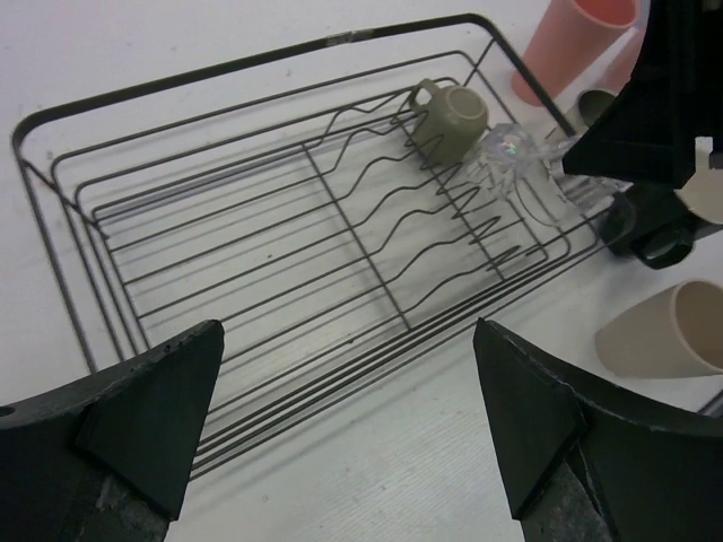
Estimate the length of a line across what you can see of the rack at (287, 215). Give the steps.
Real size ≈ 27.7 cm
Edge pixels: (264, 53), (371, 383)
Apparent size = √((371 − 264)² + (383 − 53)²) = 347 px
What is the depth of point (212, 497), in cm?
32.1
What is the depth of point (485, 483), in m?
0.366
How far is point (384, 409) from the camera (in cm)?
37.1
